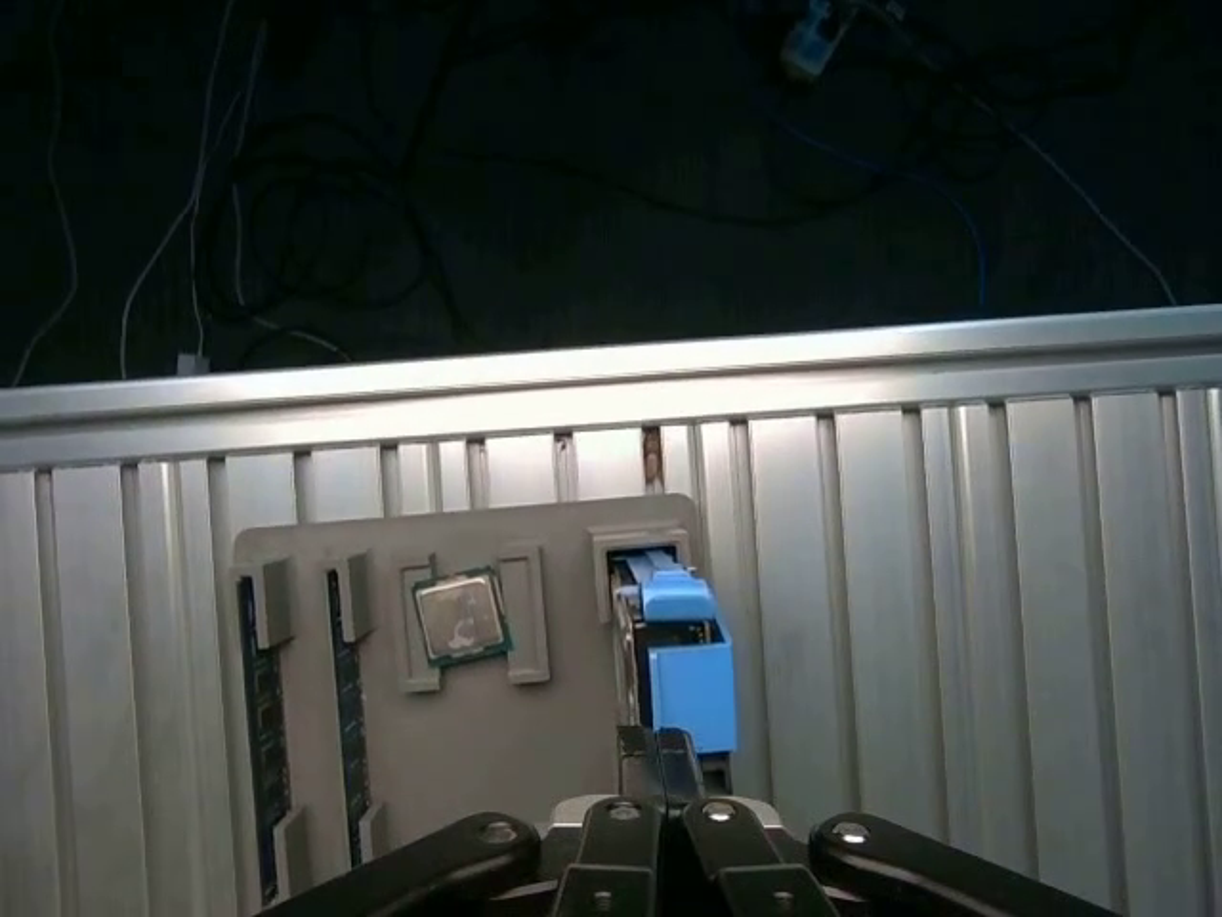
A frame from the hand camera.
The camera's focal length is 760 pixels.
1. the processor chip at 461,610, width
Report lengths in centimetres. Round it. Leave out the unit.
3
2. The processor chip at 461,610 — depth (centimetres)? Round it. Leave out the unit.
32
